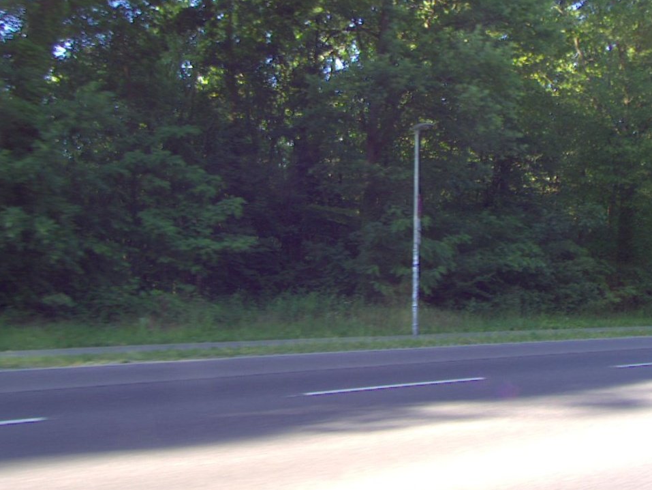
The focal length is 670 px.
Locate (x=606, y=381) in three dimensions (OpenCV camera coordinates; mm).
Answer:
(3619, 1714, 9137)

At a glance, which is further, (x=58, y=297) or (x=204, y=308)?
(x=204, y=308)

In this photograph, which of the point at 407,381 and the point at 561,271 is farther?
the point at 561,271

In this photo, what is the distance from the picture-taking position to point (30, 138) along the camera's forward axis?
50.9 feet

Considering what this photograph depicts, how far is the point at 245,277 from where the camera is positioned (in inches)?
831

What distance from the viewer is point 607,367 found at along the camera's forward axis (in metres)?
10.5

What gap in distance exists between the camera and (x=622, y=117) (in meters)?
23.5

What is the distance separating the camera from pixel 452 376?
8.98m

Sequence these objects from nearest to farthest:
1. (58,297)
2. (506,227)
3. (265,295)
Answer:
(58,297) → (265,295) → (506,227)

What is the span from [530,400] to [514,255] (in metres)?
15.9

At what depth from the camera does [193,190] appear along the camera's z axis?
18.7 m

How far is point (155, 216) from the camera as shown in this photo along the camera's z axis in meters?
16.6

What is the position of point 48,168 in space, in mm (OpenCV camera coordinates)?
(-5975, -1580, 13948)

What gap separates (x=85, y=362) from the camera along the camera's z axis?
9.09 metres

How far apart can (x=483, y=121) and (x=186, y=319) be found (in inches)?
401

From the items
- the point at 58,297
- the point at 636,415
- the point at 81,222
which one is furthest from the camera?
the point at 81,222

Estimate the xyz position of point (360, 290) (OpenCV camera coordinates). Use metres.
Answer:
(1.00, 1.32, 20.41)

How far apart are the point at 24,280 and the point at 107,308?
2.02 m

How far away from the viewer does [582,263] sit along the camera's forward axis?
2750 centimetres

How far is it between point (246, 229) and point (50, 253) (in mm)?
8463

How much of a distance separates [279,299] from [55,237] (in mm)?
6300

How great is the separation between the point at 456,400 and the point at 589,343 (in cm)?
708

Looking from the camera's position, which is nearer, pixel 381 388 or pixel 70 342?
pixel 381 388
